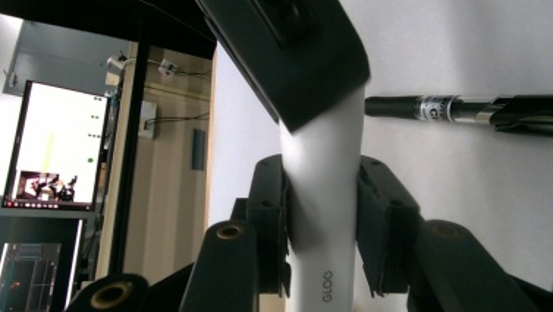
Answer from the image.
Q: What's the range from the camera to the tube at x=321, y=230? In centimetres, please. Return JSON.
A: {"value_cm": 8.9}
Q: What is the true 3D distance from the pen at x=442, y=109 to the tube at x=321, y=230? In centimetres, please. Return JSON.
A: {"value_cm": 8.9}
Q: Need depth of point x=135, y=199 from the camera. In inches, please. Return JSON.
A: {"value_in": 54.0}
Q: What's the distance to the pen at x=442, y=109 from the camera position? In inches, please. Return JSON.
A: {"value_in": 5.5}
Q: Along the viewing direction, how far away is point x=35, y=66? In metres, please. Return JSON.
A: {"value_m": 2.136}
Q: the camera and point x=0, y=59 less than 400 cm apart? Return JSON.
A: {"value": true}
